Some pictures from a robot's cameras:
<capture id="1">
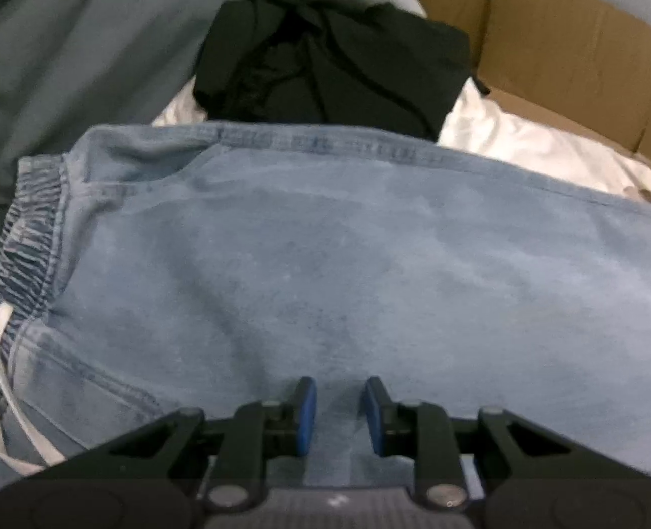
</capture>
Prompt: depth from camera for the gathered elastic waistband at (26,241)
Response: 18.0cm.

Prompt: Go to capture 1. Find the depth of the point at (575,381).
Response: 16.0cm.

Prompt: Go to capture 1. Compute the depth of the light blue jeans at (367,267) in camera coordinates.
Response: 19.6cm.

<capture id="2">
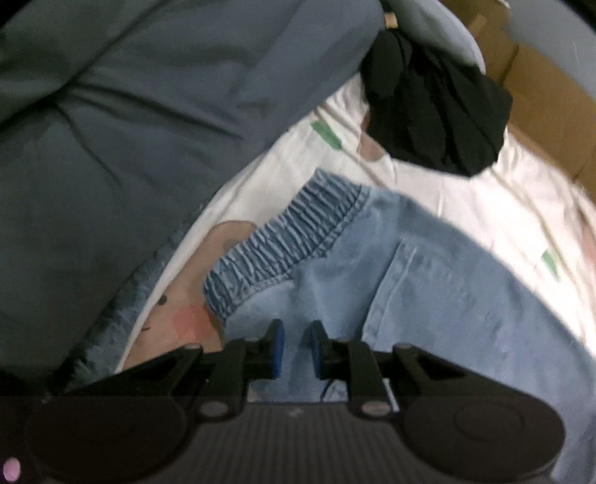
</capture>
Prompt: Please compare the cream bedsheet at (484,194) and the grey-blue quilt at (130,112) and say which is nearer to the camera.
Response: The grey-blue quilt.

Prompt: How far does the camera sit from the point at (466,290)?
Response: 20.0cm.

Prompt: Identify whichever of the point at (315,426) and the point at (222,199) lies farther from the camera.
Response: The point at (222,199).

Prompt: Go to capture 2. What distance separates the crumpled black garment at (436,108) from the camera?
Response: 28.8cm.

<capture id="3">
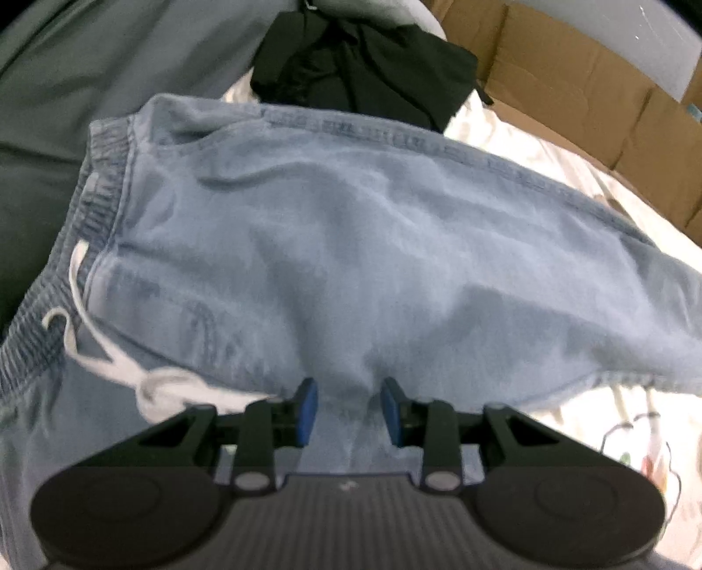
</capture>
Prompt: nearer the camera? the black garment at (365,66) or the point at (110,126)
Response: The point at (110,126).

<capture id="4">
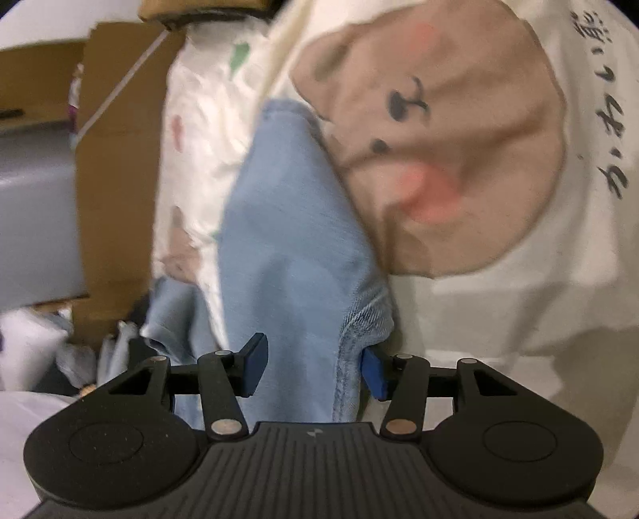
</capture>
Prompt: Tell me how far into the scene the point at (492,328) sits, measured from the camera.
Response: 12.1cm.

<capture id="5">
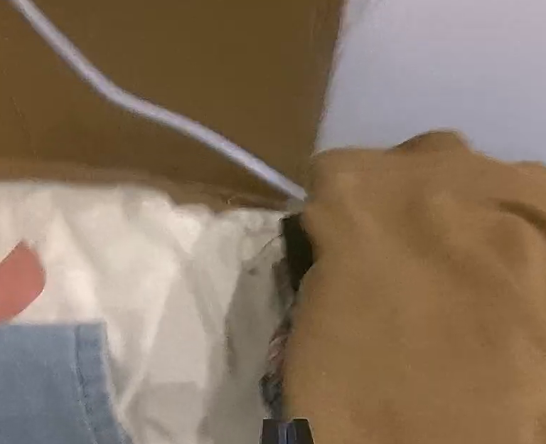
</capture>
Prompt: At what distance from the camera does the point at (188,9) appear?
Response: 29.3cm.

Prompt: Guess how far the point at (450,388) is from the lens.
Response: 18.4cm.

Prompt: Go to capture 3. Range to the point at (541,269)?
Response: 23.9cm.

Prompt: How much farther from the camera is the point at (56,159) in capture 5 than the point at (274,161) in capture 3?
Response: 14.9cm.

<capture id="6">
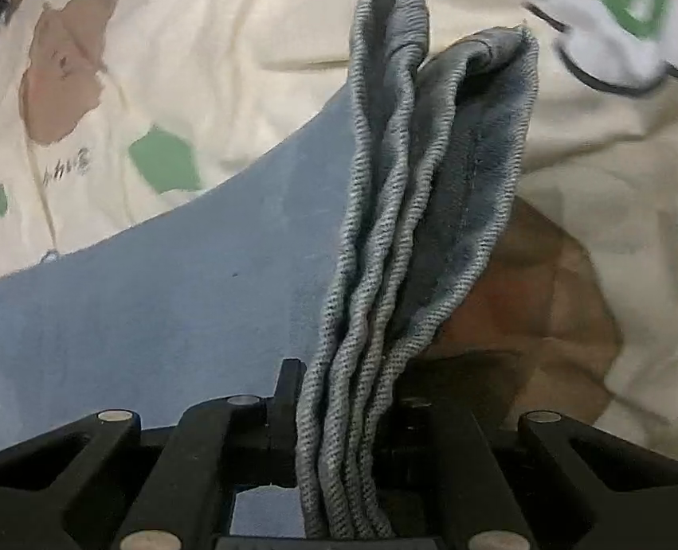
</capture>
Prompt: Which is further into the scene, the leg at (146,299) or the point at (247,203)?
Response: The leg at (146,299).

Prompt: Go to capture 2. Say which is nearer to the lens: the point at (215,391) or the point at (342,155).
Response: The point at (215,391).

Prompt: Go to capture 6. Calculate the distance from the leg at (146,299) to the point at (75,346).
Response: 11.4cm.

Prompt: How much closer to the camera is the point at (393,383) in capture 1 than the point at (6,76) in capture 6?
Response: 47.4cm.

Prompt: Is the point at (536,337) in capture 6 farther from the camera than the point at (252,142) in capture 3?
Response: No.

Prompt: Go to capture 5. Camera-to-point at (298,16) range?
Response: 28.8cm.

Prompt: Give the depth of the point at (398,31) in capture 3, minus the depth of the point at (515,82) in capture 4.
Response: 18.9cm.

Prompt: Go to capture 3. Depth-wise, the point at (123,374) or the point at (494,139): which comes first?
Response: The point at (123,374).

